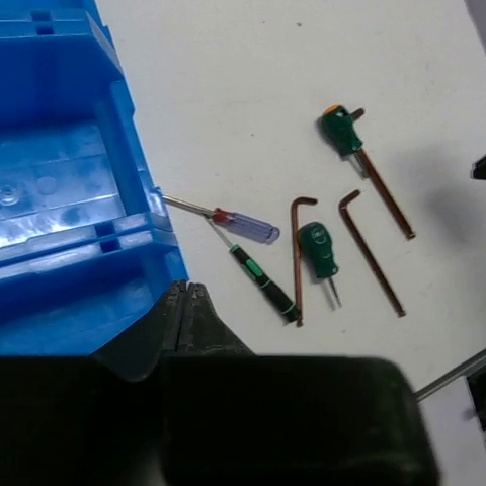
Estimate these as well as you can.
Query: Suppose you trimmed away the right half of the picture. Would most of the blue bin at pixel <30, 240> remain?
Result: yes
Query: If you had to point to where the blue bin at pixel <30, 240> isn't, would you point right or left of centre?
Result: right
